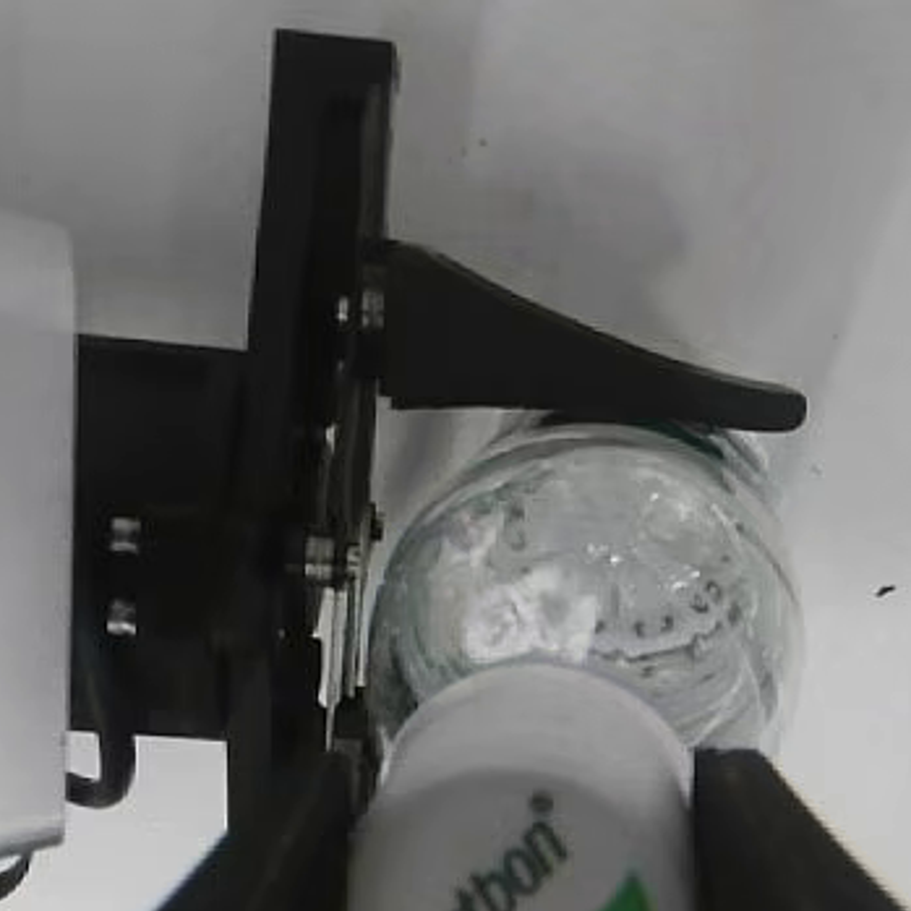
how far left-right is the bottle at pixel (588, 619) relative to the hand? Right by 0.009 meters.
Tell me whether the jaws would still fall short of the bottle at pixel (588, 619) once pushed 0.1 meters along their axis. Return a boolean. False
